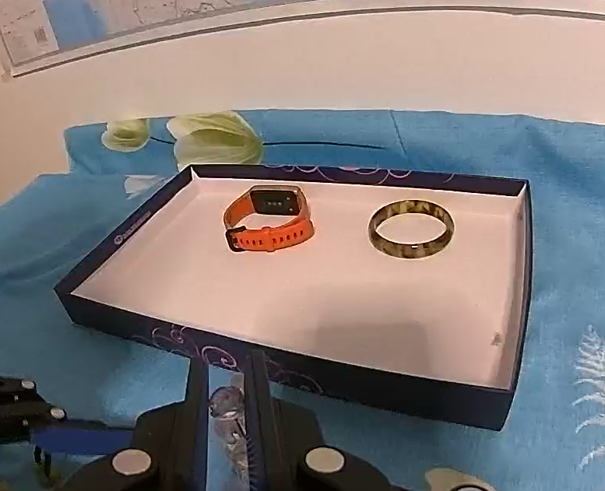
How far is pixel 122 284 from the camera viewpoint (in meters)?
0.342

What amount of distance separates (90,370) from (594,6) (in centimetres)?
45.7

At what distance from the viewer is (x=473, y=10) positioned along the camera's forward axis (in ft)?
1.121

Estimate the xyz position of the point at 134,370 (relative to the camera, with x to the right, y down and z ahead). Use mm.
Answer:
(-102, 77, 273)

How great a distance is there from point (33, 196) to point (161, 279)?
0.305 m

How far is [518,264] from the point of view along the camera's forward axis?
0.943 feet

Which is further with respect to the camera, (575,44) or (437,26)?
(437,26)

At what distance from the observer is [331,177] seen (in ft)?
1.254

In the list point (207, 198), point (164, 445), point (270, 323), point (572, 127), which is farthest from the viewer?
point (207, 198)

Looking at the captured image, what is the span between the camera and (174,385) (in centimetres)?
26.0

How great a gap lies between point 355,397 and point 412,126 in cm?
26.2

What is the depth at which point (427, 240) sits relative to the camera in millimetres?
327

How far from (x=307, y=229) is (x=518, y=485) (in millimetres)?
228

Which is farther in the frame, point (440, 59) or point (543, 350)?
point (440, 59)

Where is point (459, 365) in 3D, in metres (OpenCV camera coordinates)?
(0.085, 0.062, 0.240)

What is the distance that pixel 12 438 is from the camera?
181mm

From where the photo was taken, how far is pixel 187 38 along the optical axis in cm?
46.8
